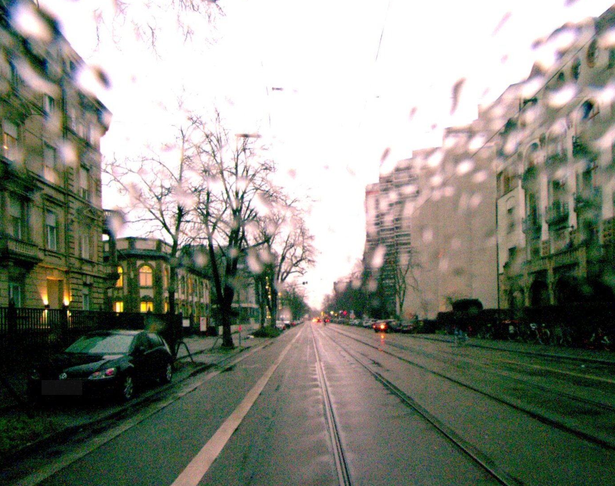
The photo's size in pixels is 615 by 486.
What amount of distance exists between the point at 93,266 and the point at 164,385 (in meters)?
20.7

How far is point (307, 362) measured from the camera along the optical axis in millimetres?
14938

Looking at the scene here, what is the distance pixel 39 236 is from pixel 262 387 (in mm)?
19689

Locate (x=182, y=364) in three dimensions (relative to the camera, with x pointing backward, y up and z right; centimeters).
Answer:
(-1414, -431, -441)

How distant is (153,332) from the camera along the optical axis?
74.6 ft

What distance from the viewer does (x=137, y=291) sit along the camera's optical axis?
39914 millimetres

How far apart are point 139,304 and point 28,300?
18.1 meters

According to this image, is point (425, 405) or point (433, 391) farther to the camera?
point (433, 391)

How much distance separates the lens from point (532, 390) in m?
8.09

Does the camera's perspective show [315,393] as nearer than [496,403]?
No

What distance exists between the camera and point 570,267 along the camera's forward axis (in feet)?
75.4

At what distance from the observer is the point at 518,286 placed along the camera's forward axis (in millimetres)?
30709

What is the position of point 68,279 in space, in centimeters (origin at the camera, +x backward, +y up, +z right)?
(-2554, -236, -1433)

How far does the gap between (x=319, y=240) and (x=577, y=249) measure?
31.0m

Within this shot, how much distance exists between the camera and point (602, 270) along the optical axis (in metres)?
21.6

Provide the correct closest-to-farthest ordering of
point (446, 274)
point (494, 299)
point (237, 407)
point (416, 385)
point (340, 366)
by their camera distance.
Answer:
point (237, 407) < point (416, 385) < point (340, 366) < point (494, 299) < point (446, 274)

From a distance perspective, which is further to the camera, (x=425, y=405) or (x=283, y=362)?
(x=283, y=362)

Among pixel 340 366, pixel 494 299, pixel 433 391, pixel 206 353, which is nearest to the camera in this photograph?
pixel 433 391

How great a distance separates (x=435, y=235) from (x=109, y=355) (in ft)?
200

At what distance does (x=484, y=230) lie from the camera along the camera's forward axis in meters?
43.2

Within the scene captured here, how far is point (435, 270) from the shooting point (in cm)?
6424

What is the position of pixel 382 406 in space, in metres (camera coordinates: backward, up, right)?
(-7.09, -3.02, 1.39)

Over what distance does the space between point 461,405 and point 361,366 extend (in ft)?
22.1
